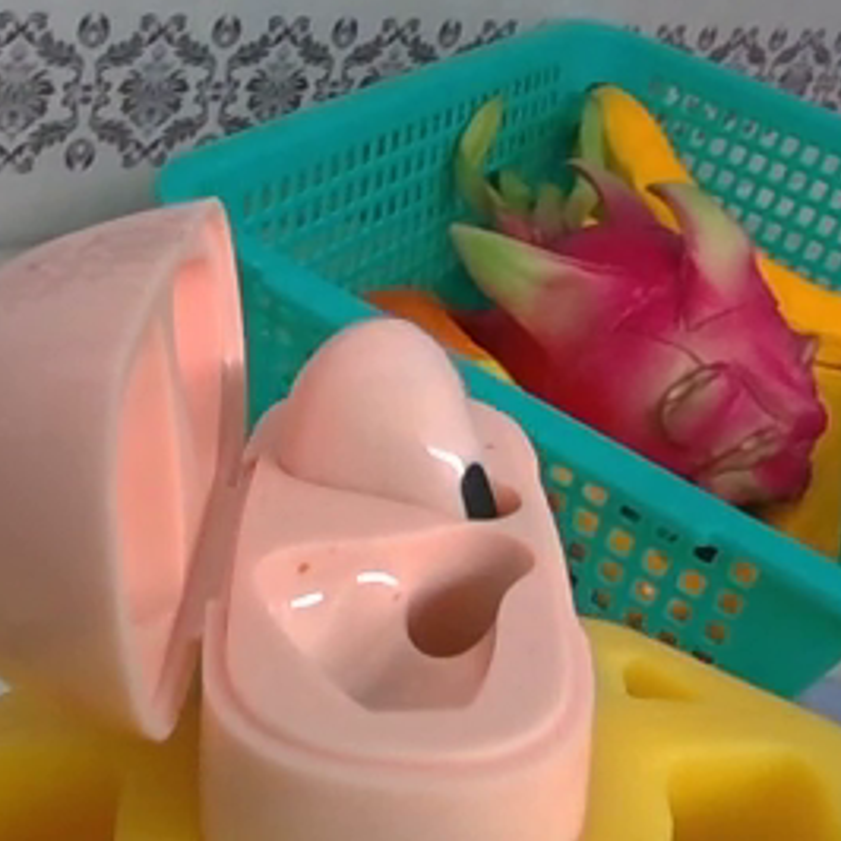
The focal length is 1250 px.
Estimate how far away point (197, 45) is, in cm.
53.3
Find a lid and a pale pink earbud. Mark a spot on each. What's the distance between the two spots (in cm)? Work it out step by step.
Lid: at (67, 406), depth ≈ 5.8 cm
Pale pink earbud: at (377, 415), depth ≈ 8.2 cm
Difference in the image plane ≈ 1.5 cm
Depth difference = 8.2 − 5.8 = 2.4 cm
Total distance = √(difference in the image plane² + depth difference²) = √(1.5² + 2.4²) = 2.8 cm
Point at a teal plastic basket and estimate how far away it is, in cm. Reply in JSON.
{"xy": [343, 200], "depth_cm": 47.6}
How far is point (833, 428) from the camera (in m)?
0.47
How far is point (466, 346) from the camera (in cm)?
42.8
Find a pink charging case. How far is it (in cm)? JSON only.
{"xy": [355, 558], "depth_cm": 7.5}
